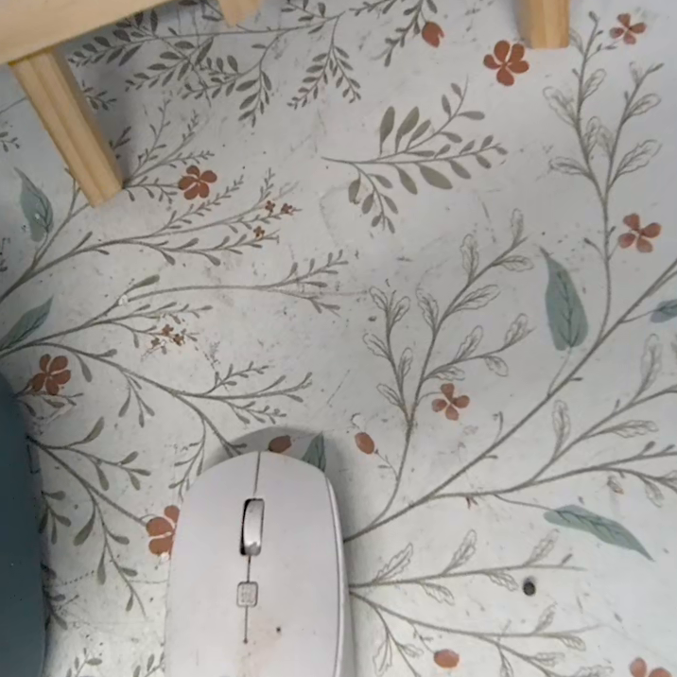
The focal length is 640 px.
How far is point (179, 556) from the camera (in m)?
0.208
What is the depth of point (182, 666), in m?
0.195
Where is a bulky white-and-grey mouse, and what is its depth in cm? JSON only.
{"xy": [261, 621], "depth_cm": 19.3}
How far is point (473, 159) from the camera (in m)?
0.240
